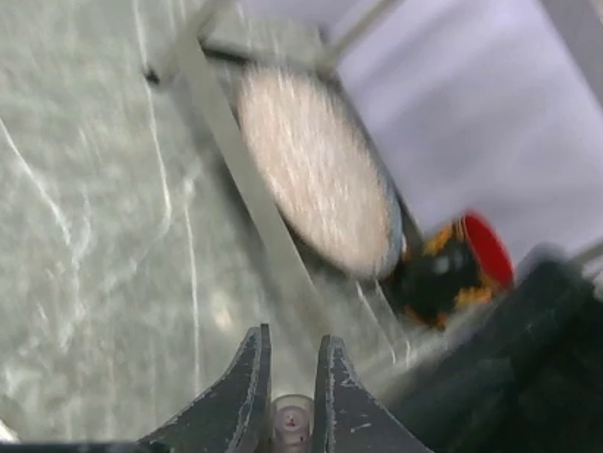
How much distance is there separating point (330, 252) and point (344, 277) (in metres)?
0.084

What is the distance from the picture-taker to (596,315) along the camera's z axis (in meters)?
0.163

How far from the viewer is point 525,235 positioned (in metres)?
0.774

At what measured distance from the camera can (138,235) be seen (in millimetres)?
509

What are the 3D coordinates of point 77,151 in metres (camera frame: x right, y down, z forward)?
(-0.192, -0.063, 0.509)

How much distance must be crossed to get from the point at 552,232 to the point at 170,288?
1.685 ft

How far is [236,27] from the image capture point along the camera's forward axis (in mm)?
781

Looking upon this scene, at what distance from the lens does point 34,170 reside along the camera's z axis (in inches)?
18.61

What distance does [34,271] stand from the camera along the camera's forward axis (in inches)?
16.93

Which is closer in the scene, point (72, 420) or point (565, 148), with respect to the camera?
point (72, 420)

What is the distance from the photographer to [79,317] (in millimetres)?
435

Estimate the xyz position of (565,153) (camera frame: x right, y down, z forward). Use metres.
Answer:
(0.341, -0.095, 0.733)

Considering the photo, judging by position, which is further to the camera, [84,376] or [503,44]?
[503,44]

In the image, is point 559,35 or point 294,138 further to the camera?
point 294,138

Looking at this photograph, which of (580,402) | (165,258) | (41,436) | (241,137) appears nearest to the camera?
(580,402)

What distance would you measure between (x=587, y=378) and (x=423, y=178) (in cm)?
72.8

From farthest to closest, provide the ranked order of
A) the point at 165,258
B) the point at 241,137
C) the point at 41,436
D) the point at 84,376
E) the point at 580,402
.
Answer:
the point at 241,137 > the point at 165,258 > the point at 84,376 > the point at 41,436 > the point at 580,402

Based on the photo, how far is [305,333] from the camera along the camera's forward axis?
0.584 metres

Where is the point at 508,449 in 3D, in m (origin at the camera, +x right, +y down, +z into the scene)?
(0.065, 0.070, 0.172)

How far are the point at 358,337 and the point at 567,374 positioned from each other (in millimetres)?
472

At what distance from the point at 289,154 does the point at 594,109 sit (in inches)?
15.36

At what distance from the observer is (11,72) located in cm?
50.4

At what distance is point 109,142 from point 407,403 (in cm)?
43.7
